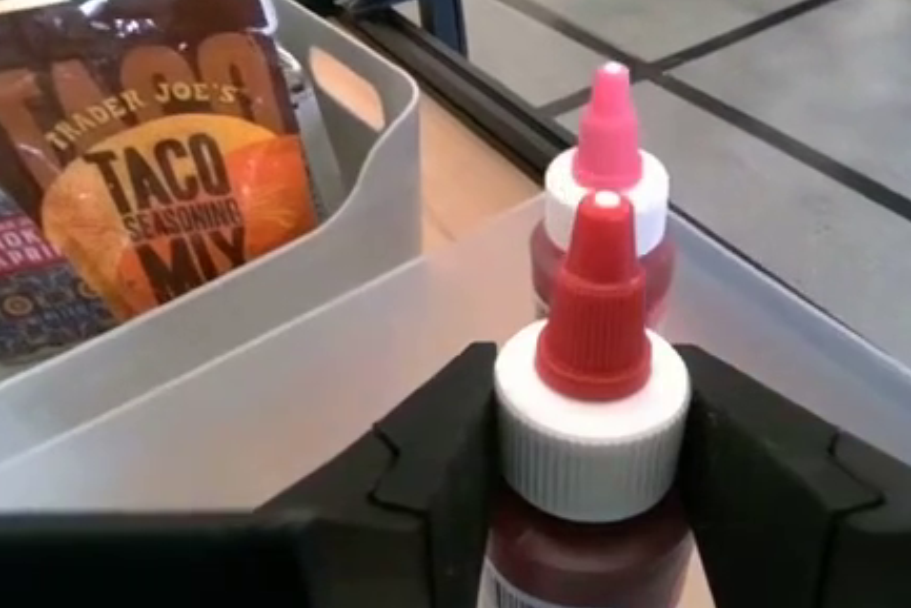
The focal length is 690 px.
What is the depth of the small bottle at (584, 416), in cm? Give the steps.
Actual span ≈ 2.4 cm
Edges: (499, 416), (684, 416)
Span in pixels = 684 − 499 = 185 px
Depth = focal length × actual span / span in pixels = 690 × 2.4 / 185 = 9.0 cm
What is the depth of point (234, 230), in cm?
20.0
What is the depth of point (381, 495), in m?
0.061
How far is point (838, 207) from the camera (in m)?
1.599
